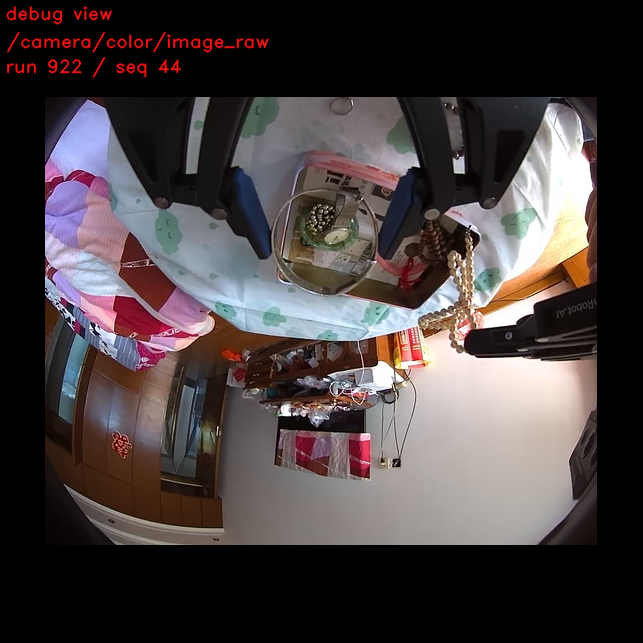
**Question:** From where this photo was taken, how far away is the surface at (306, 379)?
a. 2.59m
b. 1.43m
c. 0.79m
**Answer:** b. 1.43m

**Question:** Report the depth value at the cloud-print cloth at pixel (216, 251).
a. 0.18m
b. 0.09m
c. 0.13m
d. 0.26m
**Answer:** d. 0.26m

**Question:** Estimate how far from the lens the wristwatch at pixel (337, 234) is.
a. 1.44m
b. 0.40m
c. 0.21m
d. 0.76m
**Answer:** c. 0.21m

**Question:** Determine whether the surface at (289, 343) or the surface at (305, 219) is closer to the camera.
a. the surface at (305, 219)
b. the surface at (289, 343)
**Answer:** a. the surface at (305, 219)

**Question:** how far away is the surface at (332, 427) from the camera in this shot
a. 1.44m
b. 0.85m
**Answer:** a. 1.44m

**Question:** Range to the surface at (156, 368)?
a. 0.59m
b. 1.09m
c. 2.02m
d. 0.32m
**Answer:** c. 2.02m

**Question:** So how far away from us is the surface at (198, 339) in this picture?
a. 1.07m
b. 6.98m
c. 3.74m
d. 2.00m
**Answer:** d. 2.00m

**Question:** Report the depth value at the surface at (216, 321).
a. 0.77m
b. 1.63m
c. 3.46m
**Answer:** b. 1.63m

